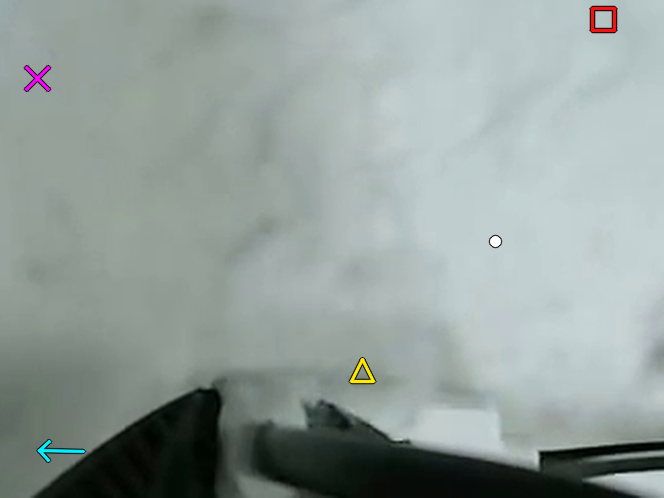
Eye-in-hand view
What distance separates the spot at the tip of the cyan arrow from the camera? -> 0.169 m.
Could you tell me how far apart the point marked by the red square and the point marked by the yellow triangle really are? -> I get 0.079 m.
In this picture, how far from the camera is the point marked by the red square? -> Roughly 0.178 m.
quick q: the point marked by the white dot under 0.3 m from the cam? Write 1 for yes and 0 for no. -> 1
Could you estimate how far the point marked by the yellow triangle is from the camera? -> About 0.172 m.
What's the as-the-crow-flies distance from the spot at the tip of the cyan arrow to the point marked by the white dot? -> Approximately 0.093 m.
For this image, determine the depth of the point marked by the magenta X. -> Close to 0.175 m.
